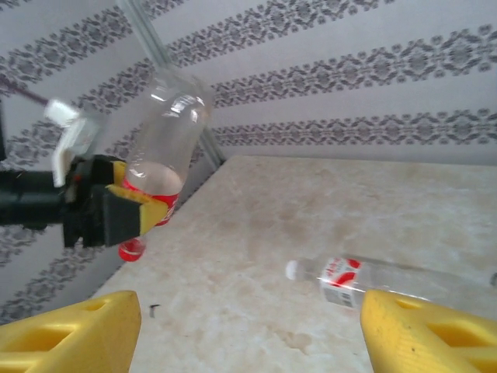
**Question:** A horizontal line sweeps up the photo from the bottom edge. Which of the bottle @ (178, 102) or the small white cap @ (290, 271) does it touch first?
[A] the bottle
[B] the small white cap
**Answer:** B

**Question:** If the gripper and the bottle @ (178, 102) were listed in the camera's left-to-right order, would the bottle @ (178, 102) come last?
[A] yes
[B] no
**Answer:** B

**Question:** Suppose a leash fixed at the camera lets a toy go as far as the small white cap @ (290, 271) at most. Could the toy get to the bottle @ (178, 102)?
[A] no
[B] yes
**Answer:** B

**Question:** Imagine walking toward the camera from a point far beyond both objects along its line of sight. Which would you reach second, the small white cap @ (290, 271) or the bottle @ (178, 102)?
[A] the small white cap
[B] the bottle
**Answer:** B

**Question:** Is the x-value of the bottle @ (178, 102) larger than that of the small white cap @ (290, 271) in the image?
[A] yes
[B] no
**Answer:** B

